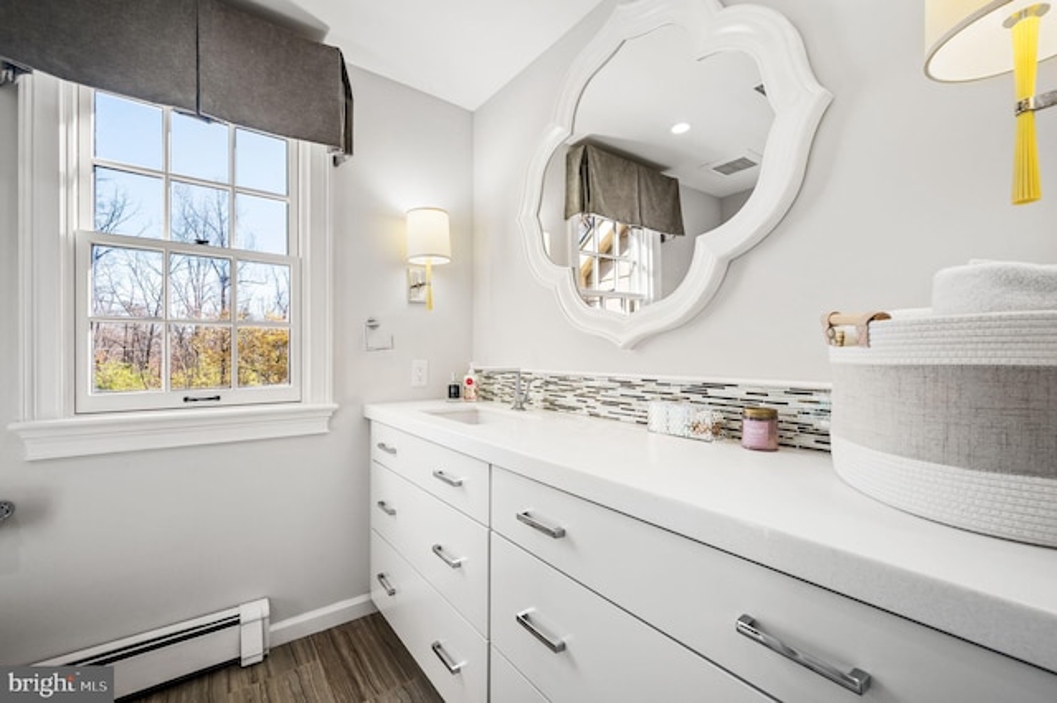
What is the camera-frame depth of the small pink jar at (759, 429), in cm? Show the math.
Opposite edges: (759, 406), (759, 451)
Physical size parallel to the image plane ≈ 11.2 cm
Size in the image = 451 - 406 = 45 px
Focal length ≈ 430 px
Distance = focal length · physical size / size in the image = 430 · 11.2 / 45 = 107.0 cm
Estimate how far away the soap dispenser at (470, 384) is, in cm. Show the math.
Opposite edges: (469, 367), (469, 401)
Physical size parallel to the image plane ≈ 17.4 cm
Size in the image = 401 - 367 = 34 px
Distance = focal length · physical size / size in the image = 430 · 17.4 / 34 = 220.1 cm
